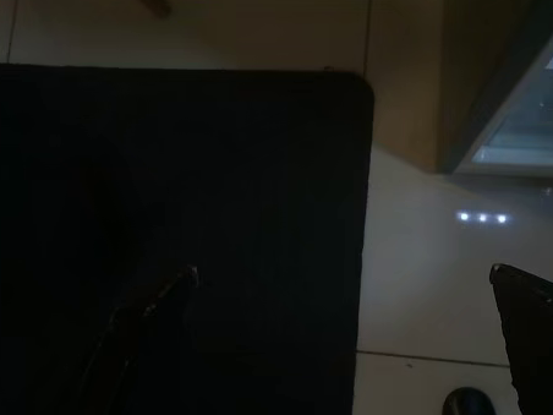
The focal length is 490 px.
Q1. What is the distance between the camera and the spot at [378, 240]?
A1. 66.6 centimetres.

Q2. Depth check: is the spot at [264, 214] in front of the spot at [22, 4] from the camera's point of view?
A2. Yes.

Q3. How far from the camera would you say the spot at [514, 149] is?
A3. 56.6 centimetres.

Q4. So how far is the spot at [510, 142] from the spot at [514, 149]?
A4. 1.5 centimetres.

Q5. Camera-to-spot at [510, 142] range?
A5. 55.7 centimetres.

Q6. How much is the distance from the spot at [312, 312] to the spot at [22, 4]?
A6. 71.4 centimetres.

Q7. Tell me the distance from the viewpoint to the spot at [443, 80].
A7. 64.9 centimetres.

